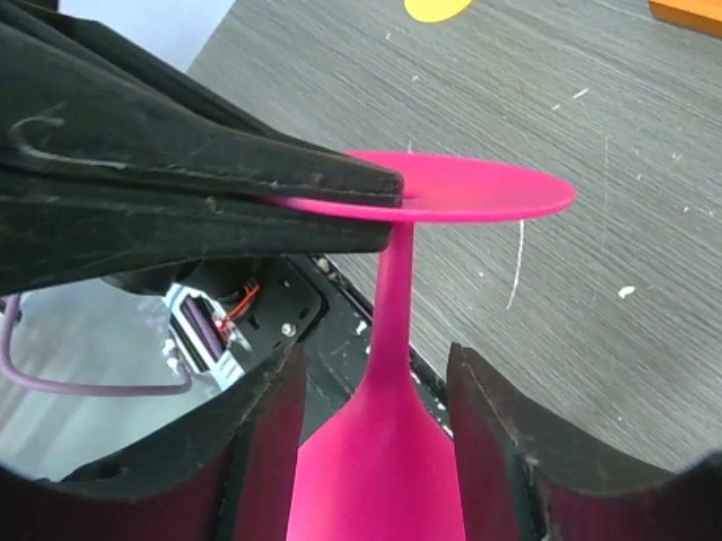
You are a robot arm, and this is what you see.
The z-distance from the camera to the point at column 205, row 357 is 0.530 m.
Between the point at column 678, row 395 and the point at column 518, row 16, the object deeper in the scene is the point at column 518, row 16.
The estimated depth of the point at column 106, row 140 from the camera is 0.090 m.
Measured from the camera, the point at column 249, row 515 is 0.089 m away.
